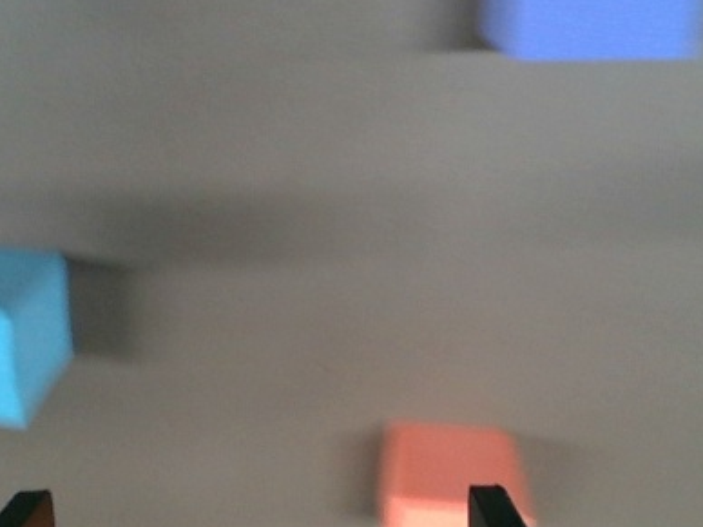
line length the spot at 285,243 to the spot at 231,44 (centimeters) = 9.8
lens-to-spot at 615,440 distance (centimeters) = 39.2
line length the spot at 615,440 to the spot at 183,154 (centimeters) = 27.5
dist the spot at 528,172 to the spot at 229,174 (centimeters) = 13.8
